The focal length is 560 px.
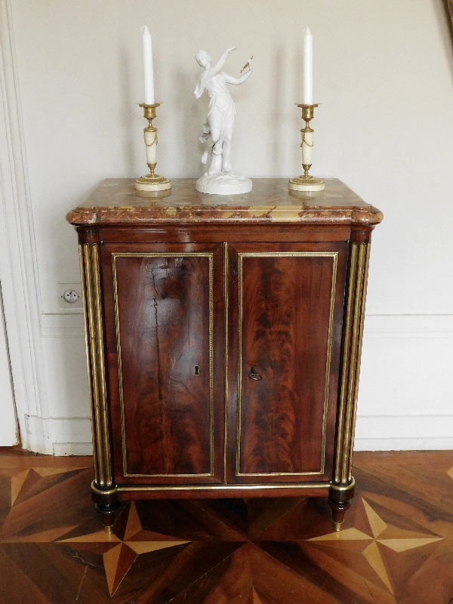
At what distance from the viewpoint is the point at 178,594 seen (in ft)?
5.01

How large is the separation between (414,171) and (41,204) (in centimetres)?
128

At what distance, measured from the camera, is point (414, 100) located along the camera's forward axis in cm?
182

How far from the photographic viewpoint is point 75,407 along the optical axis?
2098 mm

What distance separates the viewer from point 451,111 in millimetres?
1837

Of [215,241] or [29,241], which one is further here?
[29,241]

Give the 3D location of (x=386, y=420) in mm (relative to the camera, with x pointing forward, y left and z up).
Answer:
(2141, -619, -458)

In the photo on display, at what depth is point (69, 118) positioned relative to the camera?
181cm

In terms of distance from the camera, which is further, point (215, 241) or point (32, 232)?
point (32, 232)

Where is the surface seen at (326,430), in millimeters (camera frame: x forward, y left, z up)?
(1648, -297, -382)

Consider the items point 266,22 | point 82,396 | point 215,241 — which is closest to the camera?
point 215,241

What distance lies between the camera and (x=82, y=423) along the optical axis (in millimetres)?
2107

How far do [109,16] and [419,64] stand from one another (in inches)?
39.1

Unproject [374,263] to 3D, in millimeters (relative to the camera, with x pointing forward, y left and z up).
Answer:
(1987, -531, 139)

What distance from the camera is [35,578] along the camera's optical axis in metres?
1.57

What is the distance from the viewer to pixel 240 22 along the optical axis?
1.73 meters

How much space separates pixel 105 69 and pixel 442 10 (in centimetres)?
108

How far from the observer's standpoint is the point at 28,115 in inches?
70.9

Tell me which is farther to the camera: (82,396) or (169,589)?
(82,396)

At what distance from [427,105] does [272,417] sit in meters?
1.14

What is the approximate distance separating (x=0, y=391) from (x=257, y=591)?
119 cm

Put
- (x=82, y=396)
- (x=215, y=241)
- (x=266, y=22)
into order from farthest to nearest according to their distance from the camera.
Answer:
1. (x=82, y=396)
2. (x=266, y=22)
3. (x=215, y=241)

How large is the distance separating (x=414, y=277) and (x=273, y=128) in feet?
2.40
